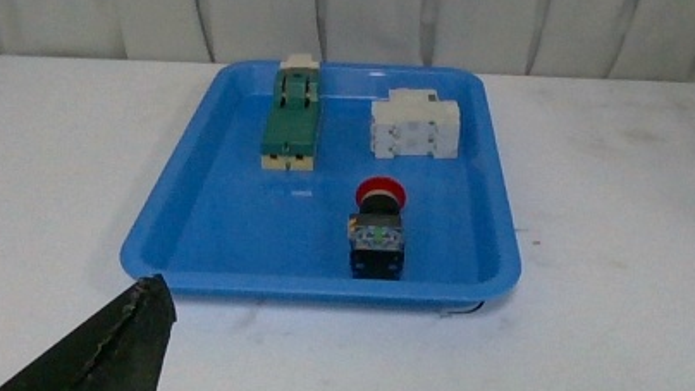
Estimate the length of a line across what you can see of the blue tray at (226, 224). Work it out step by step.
Real size ≈ 26.1 cm
Edges: (160, 176), (504, 190)
Size in pixels = sqrt((504 - 160)^2 + (190 - 176)^2) = 344 px
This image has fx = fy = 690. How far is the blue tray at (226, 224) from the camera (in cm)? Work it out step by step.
Distance = focal length * real size / size in pixels = 690 * 26.1 / 344 = 52.4 cm
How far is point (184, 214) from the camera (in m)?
0.519
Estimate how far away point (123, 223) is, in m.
0.521
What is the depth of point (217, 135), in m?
0.615
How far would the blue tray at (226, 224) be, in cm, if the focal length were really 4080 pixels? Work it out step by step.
Distance = focal length * real size / size in pixels = 4080 * 26.1 / 344 = 309.6 cm
